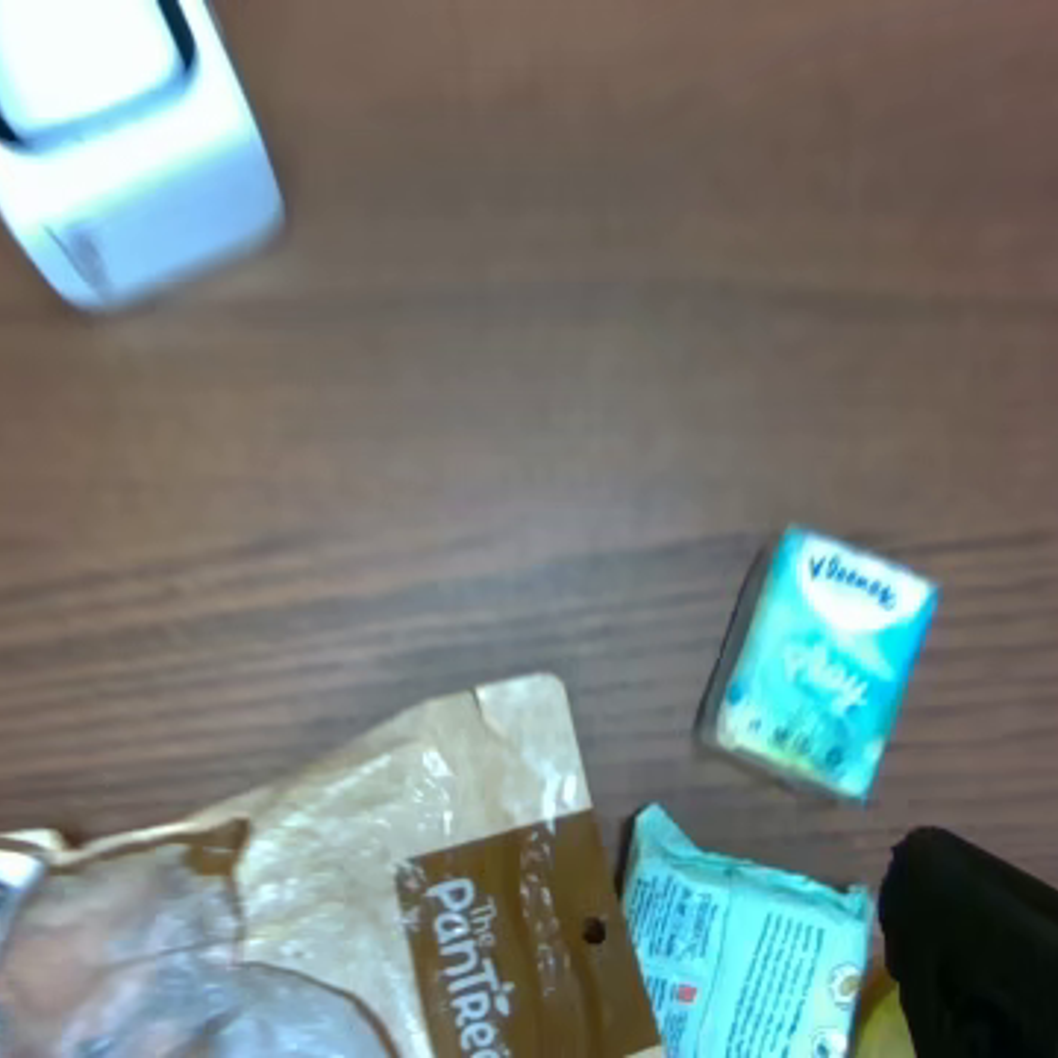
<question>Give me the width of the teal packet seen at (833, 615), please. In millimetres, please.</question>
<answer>54</answer>
